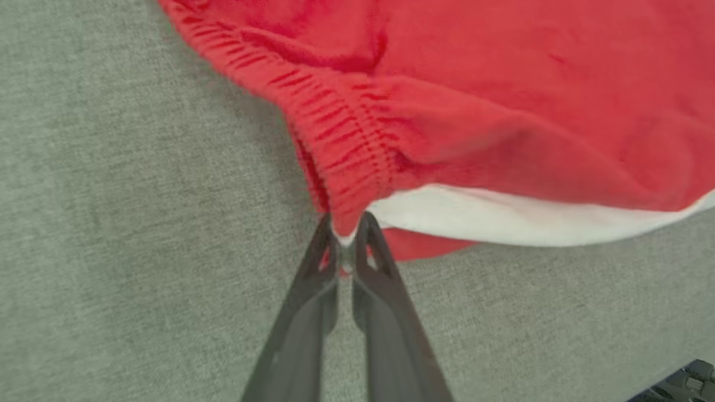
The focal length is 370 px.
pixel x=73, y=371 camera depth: 3.8 inches.
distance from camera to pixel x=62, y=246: 3.8 inches.
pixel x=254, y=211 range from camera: 4.3 inches.
